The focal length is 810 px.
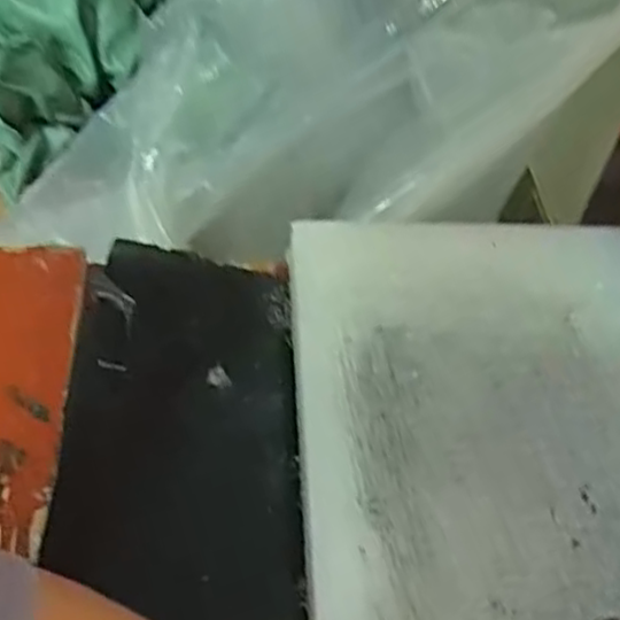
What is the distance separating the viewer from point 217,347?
1.697 ft

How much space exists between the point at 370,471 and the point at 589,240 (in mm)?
239

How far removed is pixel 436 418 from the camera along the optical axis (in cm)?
46.2

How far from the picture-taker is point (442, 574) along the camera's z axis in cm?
40.6

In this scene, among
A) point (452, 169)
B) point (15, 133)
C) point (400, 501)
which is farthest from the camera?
point (15, 133)

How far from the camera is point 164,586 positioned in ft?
1.39

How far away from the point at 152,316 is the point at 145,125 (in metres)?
0.29

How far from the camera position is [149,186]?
71.4cm

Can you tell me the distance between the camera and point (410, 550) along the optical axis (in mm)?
414

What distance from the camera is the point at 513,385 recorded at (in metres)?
0.47

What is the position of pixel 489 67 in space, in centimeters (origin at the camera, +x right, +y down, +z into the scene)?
(11.6, -15.7, 51.6)

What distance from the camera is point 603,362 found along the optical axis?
49.3 centimetres

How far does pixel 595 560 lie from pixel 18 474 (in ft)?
1.01

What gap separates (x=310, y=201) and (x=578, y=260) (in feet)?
0.82

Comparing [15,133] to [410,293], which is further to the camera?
[15,133]

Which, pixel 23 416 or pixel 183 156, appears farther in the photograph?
pixel 183 156

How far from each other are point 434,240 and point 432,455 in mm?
159

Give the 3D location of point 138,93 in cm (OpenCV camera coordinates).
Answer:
(-14.9, -18.9, 71.9)

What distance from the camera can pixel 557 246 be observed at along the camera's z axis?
1.802ft

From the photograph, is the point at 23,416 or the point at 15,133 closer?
the point at 23,416

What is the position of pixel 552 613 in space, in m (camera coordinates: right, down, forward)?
(0.121, 0.151, 0.398)

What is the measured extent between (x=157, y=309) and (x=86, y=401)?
7.3cm

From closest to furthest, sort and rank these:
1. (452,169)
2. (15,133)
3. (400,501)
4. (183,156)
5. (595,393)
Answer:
(400,501)
(595,393)
(452,169)
(183,156)
(15,133)
